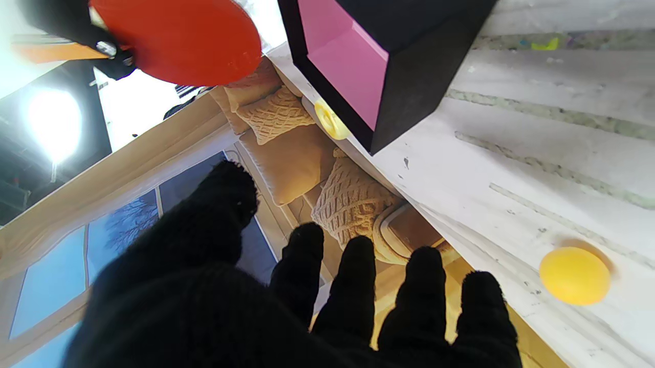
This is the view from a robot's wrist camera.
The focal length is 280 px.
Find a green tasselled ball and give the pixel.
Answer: I don't see a green tasselled ball.
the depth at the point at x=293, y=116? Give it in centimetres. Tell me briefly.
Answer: About 85.0 cm.
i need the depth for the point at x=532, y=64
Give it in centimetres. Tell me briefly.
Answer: 15.3 cm or so.
